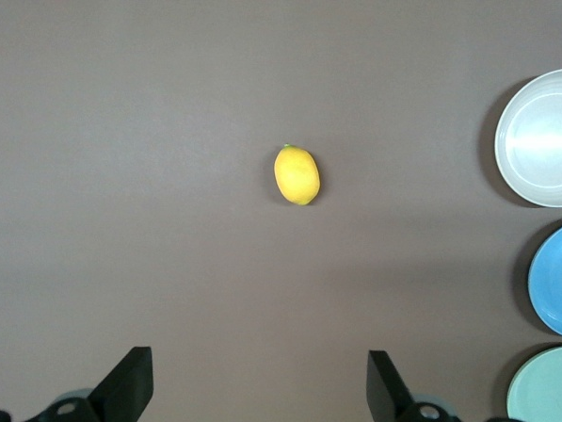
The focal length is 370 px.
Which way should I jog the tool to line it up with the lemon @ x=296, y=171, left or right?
It's right for the lemon @ x=296, y=171.
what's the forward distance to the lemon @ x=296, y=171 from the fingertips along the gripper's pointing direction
Around 0.368 metres forward.
